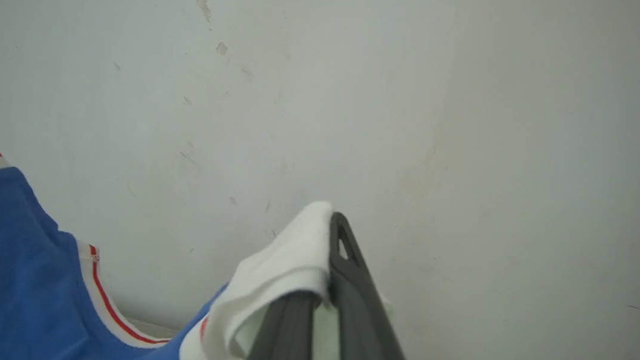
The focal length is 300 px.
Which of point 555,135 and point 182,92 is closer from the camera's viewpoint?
point 555,135

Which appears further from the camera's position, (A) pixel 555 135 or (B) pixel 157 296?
(B) pixel 157 296

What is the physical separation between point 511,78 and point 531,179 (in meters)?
0.153

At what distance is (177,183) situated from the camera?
1.769 ft

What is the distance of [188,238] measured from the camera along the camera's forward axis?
1.886 ft

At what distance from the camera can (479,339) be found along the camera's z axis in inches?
21.38

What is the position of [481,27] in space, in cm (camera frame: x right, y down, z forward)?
(21.5, -20.4, 38.3)

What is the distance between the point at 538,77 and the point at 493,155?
0.119 meters

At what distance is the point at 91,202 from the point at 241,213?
32.1 cm

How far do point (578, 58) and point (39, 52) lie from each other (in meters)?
0.846

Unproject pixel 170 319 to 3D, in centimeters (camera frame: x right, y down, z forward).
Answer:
(-33.8, 31.5, 66.2)

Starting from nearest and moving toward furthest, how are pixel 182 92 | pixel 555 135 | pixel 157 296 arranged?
pixel 555 135, pixel 182 92, pixel 157 296

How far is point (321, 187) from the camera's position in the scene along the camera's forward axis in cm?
49.3

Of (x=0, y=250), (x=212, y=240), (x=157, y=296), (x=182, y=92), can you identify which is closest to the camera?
(x=0, y=250)

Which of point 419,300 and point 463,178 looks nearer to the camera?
point 463,178

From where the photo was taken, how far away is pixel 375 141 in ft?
1.491

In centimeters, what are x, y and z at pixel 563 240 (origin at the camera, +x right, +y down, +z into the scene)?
(39.0, 9.7, 45.0)

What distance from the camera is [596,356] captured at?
1.669ft

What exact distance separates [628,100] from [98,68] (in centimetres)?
80.5

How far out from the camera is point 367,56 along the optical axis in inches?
16.53

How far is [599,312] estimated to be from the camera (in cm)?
47.8

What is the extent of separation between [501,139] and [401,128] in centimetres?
14.5

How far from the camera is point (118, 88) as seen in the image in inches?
19.66
